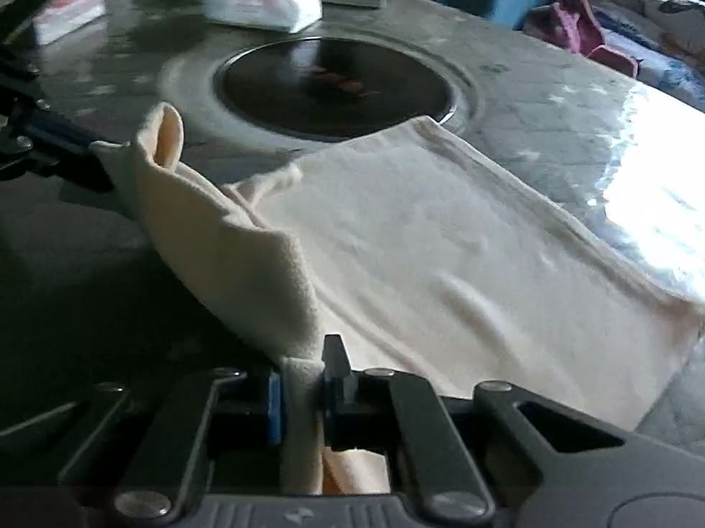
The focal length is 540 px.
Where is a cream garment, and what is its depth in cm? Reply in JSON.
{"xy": [445, 271], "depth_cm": 31.5}
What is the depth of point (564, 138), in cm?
45.7
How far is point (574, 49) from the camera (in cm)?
136.2
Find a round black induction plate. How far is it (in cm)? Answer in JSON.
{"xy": [308, 88], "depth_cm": 51.5}
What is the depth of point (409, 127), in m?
0.44
